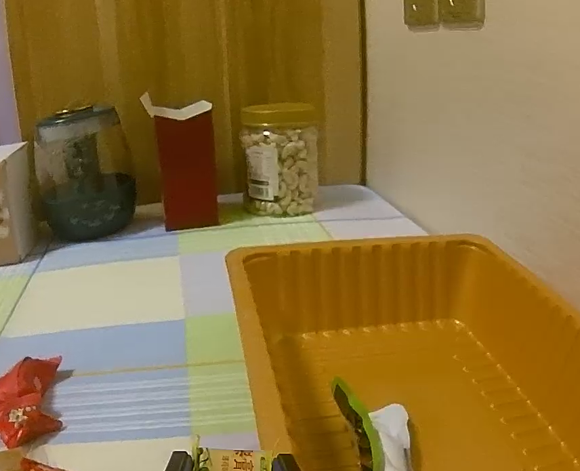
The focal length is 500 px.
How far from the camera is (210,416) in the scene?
0.975 feet

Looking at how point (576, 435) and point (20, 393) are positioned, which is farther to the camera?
point (20, 393)

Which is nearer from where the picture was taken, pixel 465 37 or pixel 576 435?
pixel 576 435

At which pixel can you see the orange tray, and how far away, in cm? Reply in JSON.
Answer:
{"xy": [572, 391], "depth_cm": 26.7}

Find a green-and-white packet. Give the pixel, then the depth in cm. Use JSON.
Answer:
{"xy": [376, 438], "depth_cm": 23.2}

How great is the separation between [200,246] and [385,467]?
39.2cm

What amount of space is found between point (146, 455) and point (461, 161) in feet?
1.40

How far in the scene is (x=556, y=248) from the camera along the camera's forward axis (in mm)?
381

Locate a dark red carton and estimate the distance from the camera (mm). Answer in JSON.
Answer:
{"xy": [186, 167], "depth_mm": 597}

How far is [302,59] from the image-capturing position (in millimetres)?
721

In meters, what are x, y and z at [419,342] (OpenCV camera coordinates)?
(0.100, 0.078, 0.374)

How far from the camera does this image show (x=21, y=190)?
22.64 inches

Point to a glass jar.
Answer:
[85, 174]

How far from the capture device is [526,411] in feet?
0.96

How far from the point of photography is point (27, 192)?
0.59 metres

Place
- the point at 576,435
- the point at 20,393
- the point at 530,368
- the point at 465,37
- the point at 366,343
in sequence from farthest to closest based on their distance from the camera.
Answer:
the point at 465,37 → the point at 366,343 → the point at 530,368 → the point at 20,393 → the point at 576,435

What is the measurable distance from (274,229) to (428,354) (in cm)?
29.6

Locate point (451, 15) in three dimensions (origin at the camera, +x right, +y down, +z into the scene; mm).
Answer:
(174, -240, 491)

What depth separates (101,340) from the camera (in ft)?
1.26

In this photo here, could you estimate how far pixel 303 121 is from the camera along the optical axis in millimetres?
637

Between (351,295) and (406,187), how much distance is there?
0.32 meters
